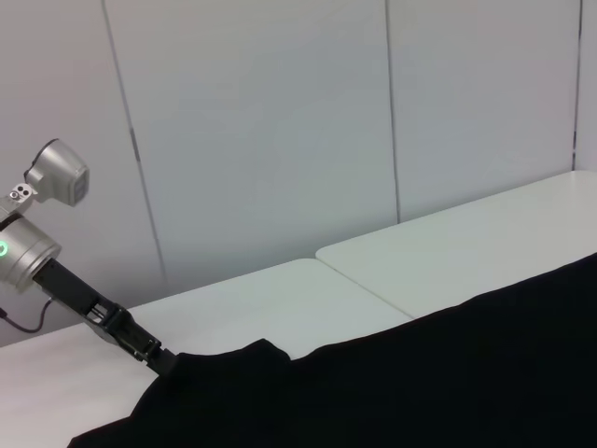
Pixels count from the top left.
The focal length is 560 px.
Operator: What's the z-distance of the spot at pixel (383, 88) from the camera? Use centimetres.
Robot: 88.0
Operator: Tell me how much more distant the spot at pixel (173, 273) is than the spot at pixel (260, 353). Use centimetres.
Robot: 22.7
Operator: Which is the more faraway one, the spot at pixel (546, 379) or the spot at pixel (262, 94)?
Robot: spot at pixel (262, 94)
